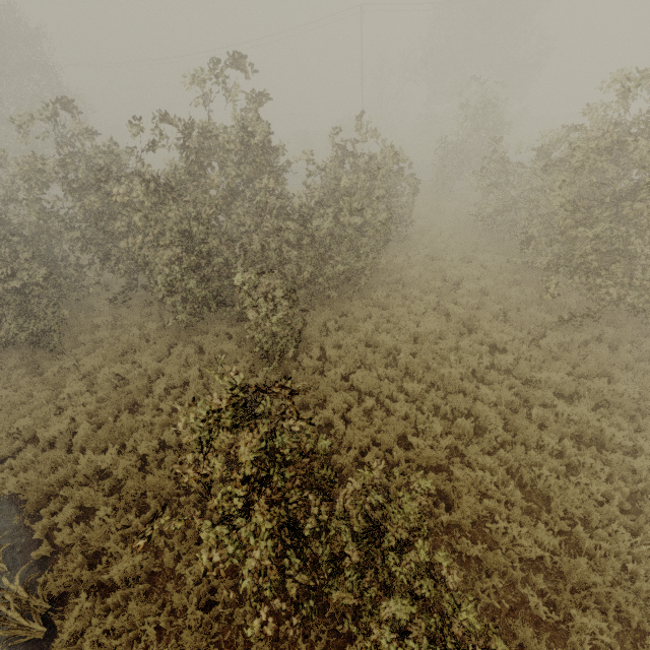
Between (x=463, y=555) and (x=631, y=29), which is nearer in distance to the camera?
(x=463, y=555)

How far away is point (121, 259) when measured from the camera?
40.5 feet

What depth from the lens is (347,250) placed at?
12.5m

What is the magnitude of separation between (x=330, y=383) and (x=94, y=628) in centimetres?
642

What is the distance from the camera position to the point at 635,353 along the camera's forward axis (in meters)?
8.80

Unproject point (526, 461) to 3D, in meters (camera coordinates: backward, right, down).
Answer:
(-6.97, 4.33, 2.93)

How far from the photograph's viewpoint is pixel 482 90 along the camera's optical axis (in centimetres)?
1817

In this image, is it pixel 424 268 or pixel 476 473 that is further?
pixel 424 268

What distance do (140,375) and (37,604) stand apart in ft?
19.7

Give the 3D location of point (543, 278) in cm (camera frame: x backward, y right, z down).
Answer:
(-1082, 729, -154)

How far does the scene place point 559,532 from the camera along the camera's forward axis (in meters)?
6.07

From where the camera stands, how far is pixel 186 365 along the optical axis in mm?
10633

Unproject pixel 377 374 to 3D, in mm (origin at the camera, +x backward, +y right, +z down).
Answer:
(-9492, 1528, 1439)

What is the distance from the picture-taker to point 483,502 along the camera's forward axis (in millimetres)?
6371

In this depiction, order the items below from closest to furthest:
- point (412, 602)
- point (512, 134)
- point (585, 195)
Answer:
point (412, 602) → point (585, 195) → point (512, 134)

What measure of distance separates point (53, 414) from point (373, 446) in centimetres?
914

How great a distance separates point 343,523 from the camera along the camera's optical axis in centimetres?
415

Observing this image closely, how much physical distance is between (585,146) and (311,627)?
1164 centimetres

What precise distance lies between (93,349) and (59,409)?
3138mm

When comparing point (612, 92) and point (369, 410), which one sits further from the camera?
point (612, 92)

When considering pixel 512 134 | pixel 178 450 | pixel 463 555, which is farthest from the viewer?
pixel 512 134

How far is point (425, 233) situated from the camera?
55.9 ft
